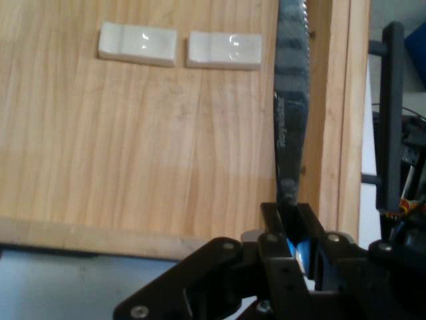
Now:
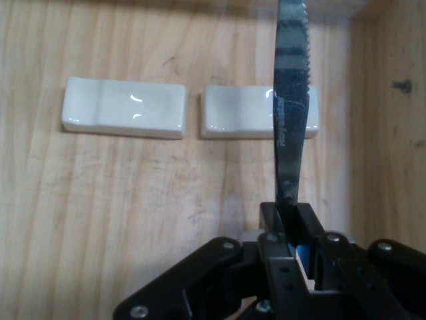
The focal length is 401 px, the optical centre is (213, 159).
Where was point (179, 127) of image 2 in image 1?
[172, 58]
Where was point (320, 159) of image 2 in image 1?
[262, 84]
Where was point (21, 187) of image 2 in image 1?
[72, 92]
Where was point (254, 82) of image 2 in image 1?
[223, 31]
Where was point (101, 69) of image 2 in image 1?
[122, 18]
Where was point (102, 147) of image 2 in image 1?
[123, 69]
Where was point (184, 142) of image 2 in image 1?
[175, 69]
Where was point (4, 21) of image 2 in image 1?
out of view
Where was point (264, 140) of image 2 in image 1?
[227, 70]
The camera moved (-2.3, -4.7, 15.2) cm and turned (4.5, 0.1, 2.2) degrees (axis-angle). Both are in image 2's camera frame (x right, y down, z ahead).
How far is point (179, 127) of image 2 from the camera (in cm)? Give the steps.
Match in image 1: (172, 58)
Lens distortion: small
Without the rotation = (172, 58) rotated by (-4.5, -0.1, -2.2) degrees = (169, 93)
Shift in y = 93 − 127 = -34 px
Pixels from centre = 93 − 159 = -66 px
Depth = (focal length × move down − pixels from centre × move ahead) ÷ shift = (401 × (-4.7) − (-66) × 15.2) ÷ (-34) = (-1884.7 − (-1003.2)) ÷ (-34) = -881.5 ÷ (-34) = 25.9 cm
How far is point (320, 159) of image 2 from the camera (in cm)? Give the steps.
Match in image 1: (262, 84)
Lens distortion: small
Without the rotation = (262, 84) rotated by (-4.5, -0.1, -2.2) degrees = (258, 114)
Shift in x = 258 − 320 = -62 px
Pixels from centre = 258 − 213 = 45 px
Depth = (focal length × move right − pixels from centre × move ahead) ÷ shift = (401 × (-2.3) − 45 × 15.2) ÷ (-62) = (-922.3 − 684) ÷ (-62) = -1606.3 ÷ (-62) = 25.9 cm
